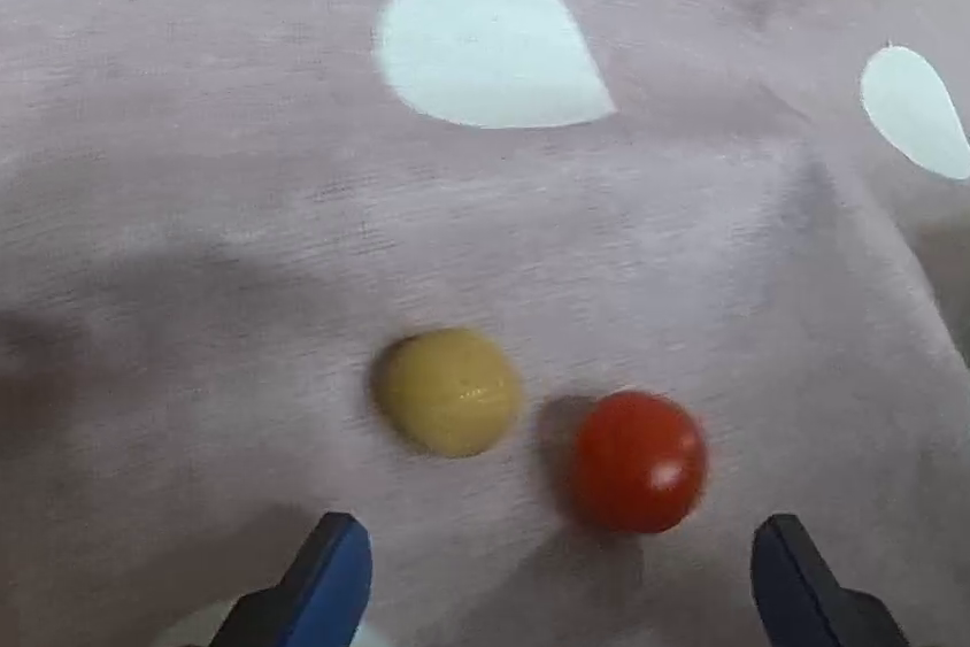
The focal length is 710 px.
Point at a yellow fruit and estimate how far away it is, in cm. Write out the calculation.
Location: (452, 397)
Endpoints: (402, 343), (499, 439)
Size in pixels = sqrt((499 - 402)^2 + (439 - 343)^2) = 136 px
True size: about 2.7 cm
Distance = focal length * true size / size in pixels = 710 * 2.7 / 136 = 14.1 cm
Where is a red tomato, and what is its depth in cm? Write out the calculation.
Location: (637, 475)
Endpoints: (633, 532), (646, 393)
Size in pixels = sqrt((646 - 633)^2 + (532 - 393)^2) = 140 px
True size: about 2.8 cm
Distance = focal length * true size / size in pixels = 710 * 2.8 / 140 = 14.2 cm
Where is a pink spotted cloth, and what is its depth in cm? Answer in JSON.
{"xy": [158, 7], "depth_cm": 12.3}
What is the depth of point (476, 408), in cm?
13.4
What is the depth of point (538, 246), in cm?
15.6
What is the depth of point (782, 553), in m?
0.104
